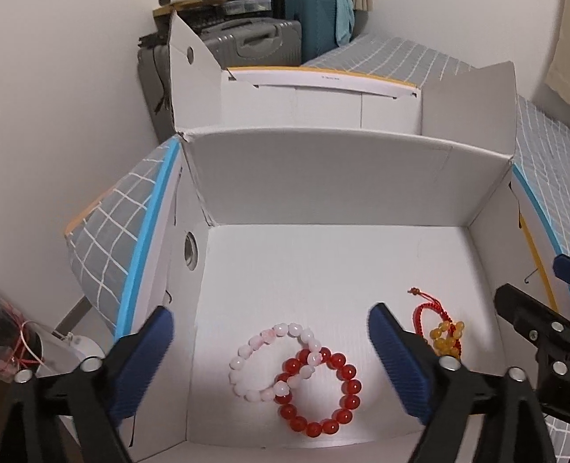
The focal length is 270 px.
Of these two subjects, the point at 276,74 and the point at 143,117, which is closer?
the point at 276,74

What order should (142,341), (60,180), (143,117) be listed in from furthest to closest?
1. (143,117)
2. (60,180)
3. (142,341)

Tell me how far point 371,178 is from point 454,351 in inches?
7.26

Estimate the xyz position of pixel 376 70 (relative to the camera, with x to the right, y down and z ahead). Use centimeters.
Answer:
(28.3, -48.9, 69.3)

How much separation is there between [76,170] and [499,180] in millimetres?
862

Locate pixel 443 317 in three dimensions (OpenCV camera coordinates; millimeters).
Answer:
(160, 84, 229)

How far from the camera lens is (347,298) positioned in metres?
0.246

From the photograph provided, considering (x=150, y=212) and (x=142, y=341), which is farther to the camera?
(x=150, y=212)

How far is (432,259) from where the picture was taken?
10.69 inches

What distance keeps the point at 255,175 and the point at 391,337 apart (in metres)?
0.183

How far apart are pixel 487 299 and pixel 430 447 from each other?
28.8cm

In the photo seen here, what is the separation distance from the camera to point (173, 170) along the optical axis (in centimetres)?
18.1

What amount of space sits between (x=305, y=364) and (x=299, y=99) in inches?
14.61

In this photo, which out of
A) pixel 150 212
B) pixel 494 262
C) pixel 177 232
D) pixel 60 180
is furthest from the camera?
pixel 60 180

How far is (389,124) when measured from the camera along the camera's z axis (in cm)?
41.3

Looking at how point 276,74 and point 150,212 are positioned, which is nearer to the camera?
point 150,212

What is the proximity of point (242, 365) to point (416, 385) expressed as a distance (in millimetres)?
175

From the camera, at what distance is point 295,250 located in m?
0.275

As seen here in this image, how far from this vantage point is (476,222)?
28.0 centimetres

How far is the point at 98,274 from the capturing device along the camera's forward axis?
266 mm

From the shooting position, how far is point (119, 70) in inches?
20.56

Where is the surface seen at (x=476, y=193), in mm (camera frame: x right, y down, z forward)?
(219, -44, 251)

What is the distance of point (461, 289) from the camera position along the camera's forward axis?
0.250 m
